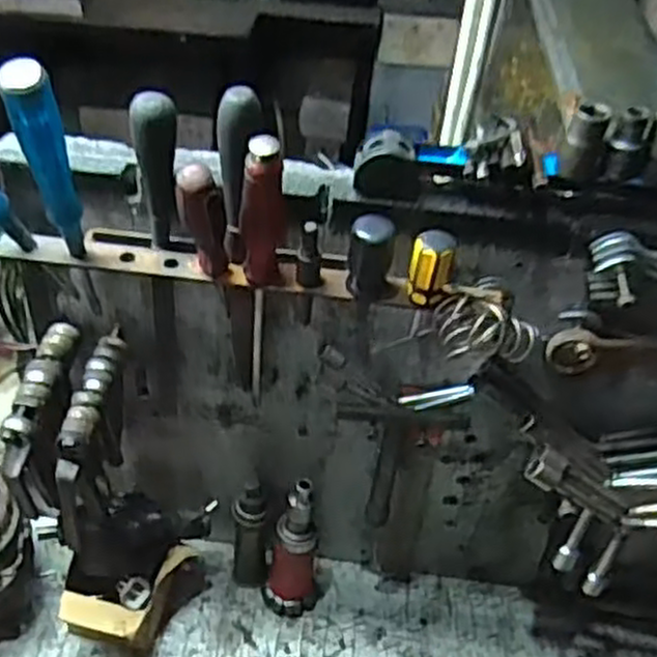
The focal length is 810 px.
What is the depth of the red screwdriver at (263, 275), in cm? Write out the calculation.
Edge pixels: (258, 134), (258, 400)
Physical span across the line of sight ≈ 17.6 cm
Span in the image = 400 - 134 = 266 px
Distance from the camera = focal length * physical span / span in the image = 810 * 17.6 / 266 = 53.6 cm
